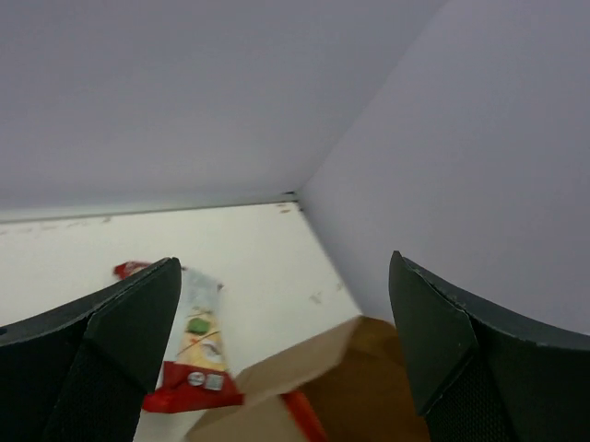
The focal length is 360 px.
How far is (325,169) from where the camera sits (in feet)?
2.990

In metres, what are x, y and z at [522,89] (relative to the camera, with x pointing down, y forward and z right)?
(-0.222, 0.589, 0.367)

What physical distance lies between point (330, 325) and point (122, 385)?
2.172ft

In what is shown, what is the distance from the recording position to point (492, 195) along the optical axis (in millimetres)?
635

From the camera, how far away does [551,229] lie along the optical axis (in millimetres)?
576

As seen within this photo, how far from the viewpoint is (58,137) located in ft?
1.654

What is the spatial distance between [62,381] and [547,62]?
71.6cm

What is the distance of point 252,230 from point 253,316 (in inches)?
8.01

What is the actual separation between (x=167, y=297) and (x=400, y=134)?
0.702 meters

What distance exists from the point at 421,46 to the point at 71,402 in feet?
2.585

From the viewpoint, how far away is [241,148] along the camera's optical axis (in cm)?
72.0

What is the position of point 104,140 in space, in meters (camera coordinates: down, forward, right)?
(-0.128, 0.546, -0.301)

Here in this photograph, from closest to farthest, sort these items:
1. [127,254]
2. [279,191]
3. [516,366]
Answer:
[516,366] < [127,254] < [279,191]

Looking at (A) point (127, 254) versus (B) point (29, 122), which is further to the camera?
(A) point (127, 254)

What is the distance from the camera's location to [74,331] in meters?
0.083

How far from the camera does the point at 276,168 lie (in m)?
0.841

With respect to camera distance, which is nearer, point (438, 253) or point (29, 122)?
point (29, 122)

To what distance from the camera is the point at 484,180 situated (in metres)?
0.644

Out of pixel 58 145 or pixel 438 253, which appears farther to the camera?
pixel 438 253

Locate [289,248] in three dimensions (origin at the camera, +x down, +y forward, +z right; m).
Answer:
(0.055, 0.813, -0.025)

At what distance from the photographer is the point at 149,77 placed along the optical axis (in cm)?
50.0

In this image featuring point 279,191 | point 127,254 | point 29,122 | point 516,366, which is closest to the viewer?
point 516,366

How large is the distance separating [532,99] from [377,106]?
30.0cm
